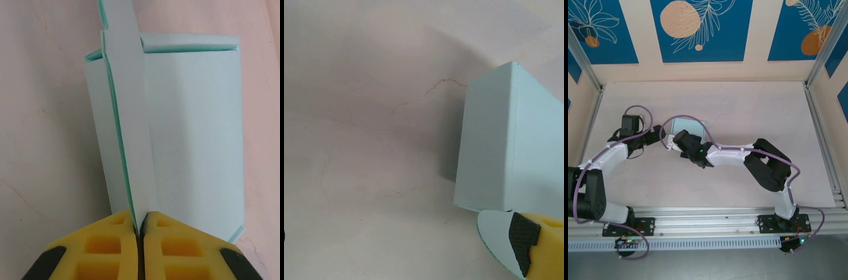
Query: Does the ray from the fingers go within 0.01 m of the faint hairline scratch at [422, 97]?
Result: no
Query: Forward distance along the approach axis, fingertips to the faint hairline scratch at [422, 97]?
Result: approximately 0.13 m
